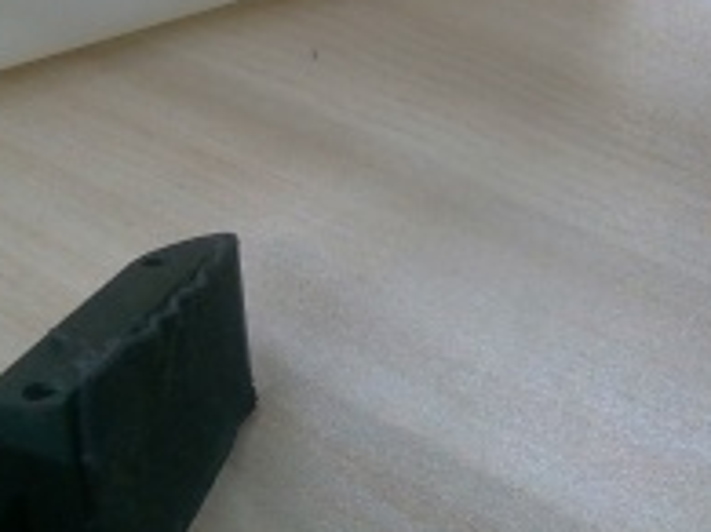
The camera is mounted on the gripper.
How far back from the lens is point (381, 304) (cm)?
11.0 cm

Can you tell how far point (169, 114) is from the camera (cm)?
13.0 cm

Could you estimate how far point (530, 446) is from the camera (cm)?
9.8 cm

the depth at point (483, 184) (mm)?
116 mm

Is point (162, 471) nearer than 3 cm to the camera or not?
no

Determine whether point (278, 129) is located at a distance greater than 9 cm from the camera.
yes

